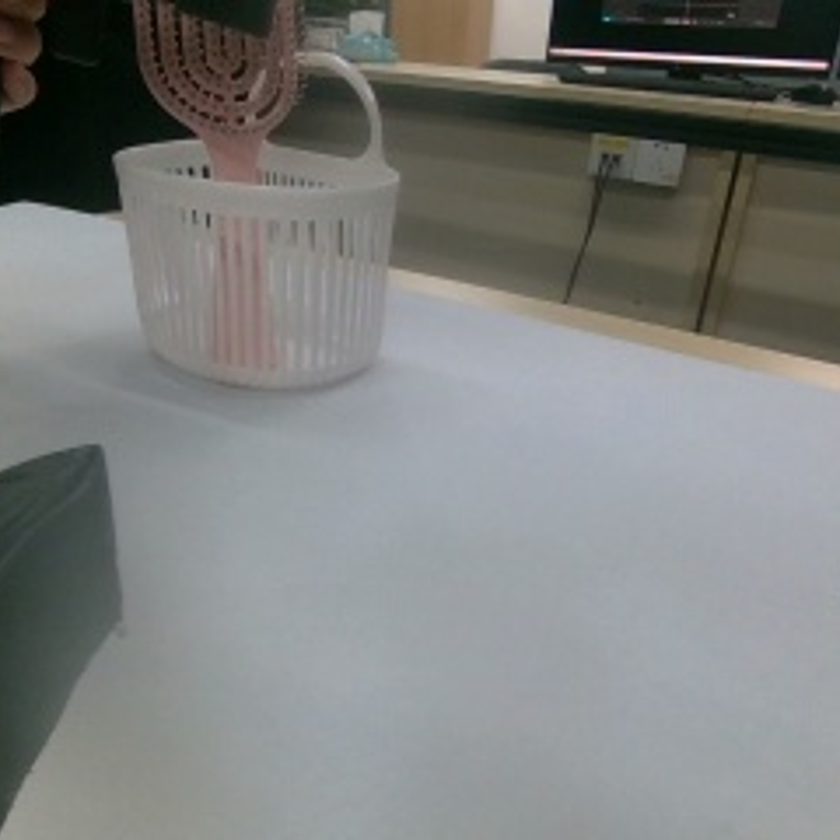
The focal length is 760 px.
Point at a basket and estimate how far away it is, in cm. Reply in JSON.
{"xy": [260, 253], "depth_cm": 31.5}
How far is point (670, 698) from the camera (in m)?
0.201
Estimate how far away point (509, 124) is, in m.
1.505
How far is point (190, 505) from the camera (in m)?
0.269
